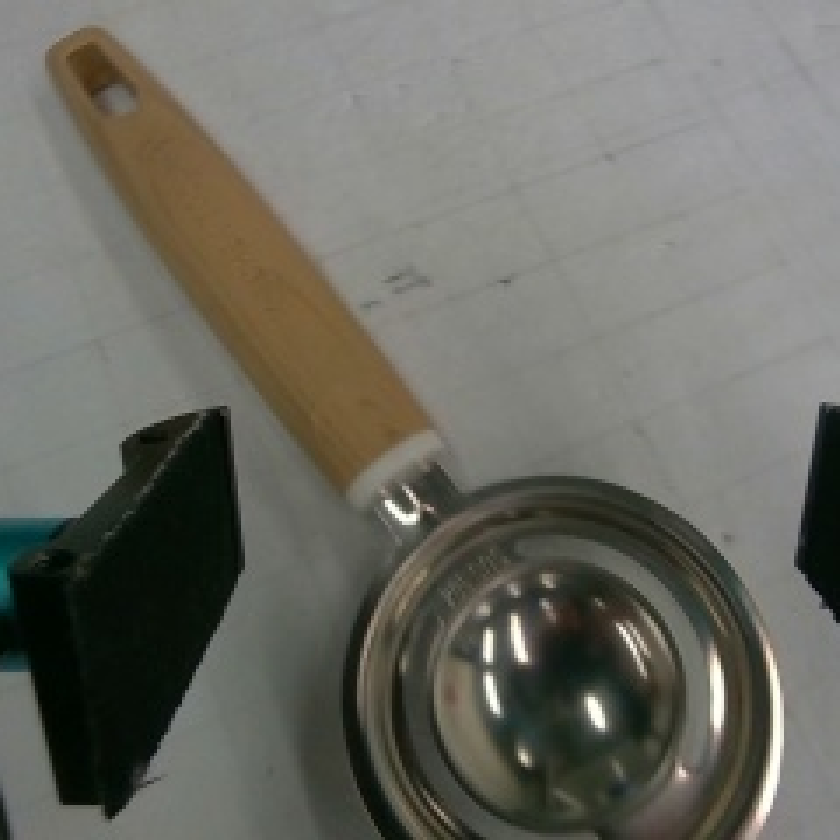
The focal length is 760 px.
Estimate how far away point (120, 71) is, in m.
0.158
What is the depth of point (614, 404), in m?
0.156
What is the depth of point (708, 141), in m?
0.176
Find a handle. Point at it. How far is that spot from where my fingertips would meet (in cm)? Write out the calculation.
Where the fingertips would meet: pixel (500, 463), depth ~ 11.2 cm
Handle: pixel (299, 341), depth ~ 13.6 cm
Forward = object depth - fingertip depth = 13.6 - 11.2 = 2.4 cm
Right of the fingertips ~ -3.4 cm
Down from the fingertips ~ -2.0 cm
Distance = sqrt(forward**2 + right**2 + down**2) = sqrt(2.4**2 + (-3.4)**2 + (-2.0)**2) = 4.6 cm
